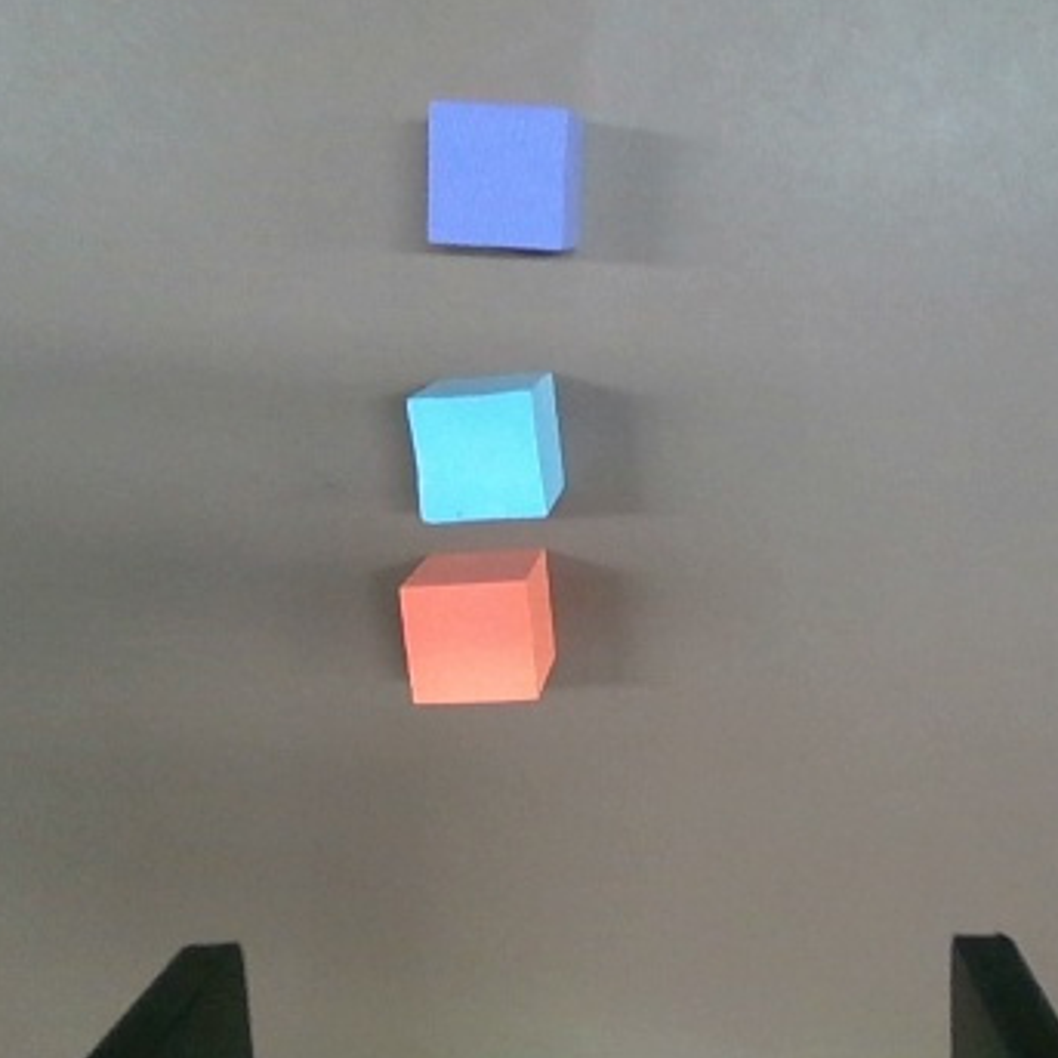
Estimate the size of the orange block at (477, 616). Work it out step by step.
Physical span ~ 7.7 cm
Endpoints: (473, 552), (483, 703)
Span in pixels = sqrt((483 - 473)**2 + (703 - 552)**2) = 151 px
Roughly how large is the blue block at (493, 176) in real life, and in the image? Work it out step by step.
Physical span ~ 6.4 cm
Endpoints: (430, 174), (578, 179)
Span in pixels = sqrt((578 - 430)**2 + (179 - 174)**2) = 148 px
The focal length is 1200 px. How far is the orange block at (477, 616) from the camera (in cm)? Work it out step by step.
Distance from the camera = focal length * physical span / span in pixels = 1200 * 7.7 / 151 = 61.2 cm
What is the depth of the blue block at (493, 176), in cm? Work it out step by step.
Distance from the camera = focal length * physical span / span in pixels = 1200 * 6.4 / 148 = 51.9 cm
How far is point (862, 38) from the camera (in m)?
0.55
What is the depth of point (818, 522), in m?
0.61
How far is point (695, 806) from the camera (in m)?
0.65
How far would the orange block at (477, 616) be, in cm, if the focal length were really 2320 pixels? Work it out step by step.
Distance from the camera = focal length * physical span / span in pixels = 2320 * 7.7 / 151 = 118.3 cm
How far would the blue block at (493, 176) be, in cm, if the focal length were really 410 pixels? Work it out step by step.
Distance from the camera = focal length * physical span / span in pixels = 410 * 6.4 / 148 = 17.7 cm
